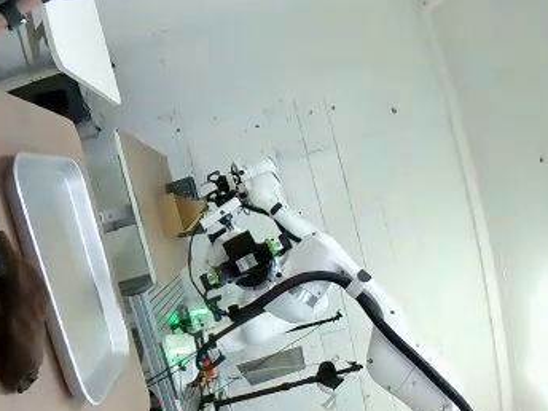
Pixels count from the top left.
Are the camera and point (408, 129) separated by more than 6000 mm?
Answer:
No
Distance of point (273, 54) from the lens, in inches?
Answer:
Point (273, 54) sits about 151.6 in away.
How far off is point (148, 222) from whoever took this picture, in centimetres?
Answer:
Close to 233.2 cm.
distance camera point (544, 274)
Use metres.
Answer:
Its depth is about 3.036 m.
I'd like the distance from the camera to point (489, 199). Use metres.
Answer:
Somewhere near 3.551 m.
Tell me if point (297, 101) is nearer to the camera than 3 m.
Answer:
No
